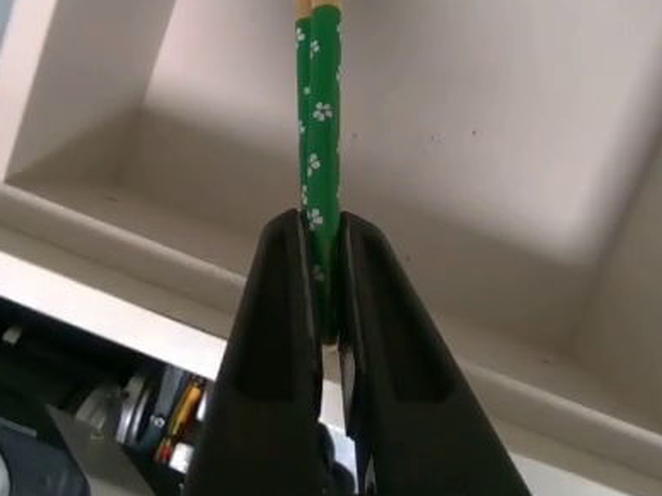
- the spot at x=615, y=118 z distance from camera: 38.4 cm
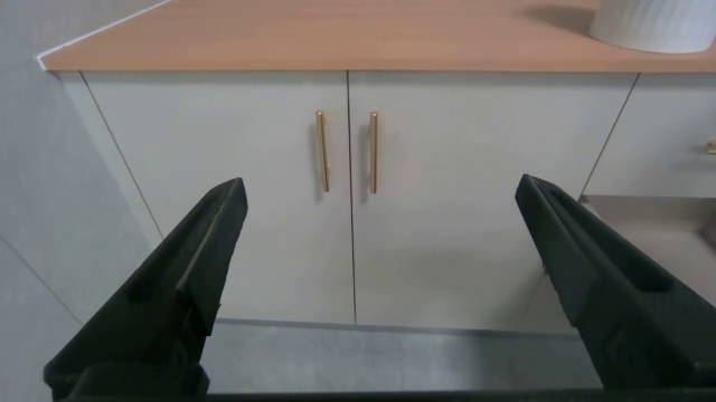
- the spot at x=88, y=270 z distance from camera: 62.0 cm
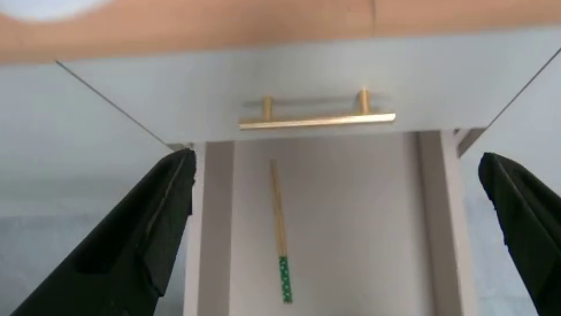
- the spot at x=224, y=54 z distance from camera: 29.9 cm
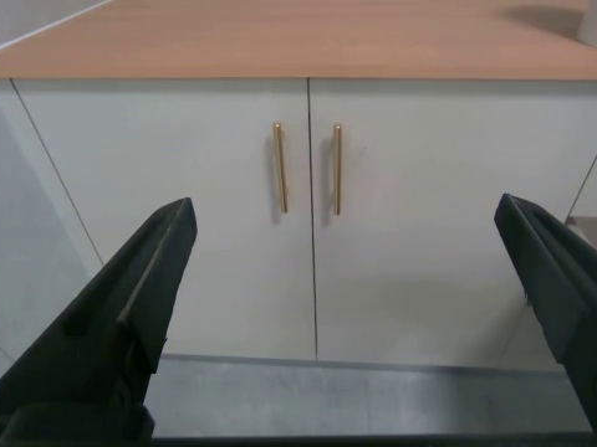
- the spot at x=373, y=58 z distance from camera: 50.3 cm
